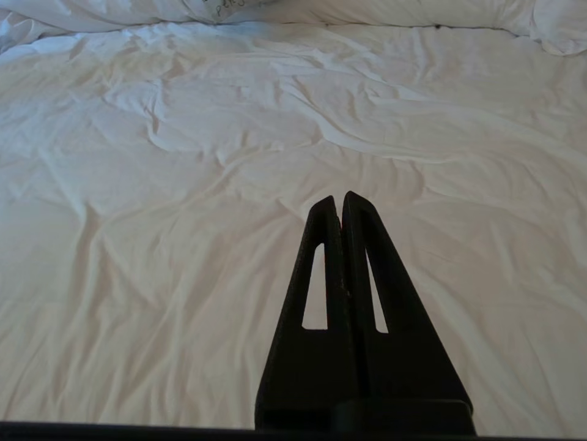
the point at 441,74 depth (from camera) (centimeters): 84.4
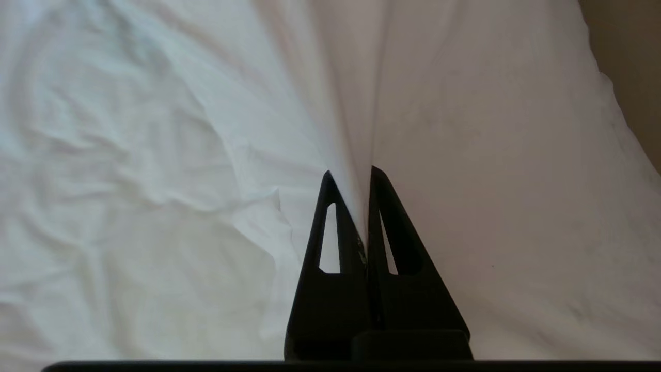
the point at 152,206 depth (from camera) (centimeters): 40.1
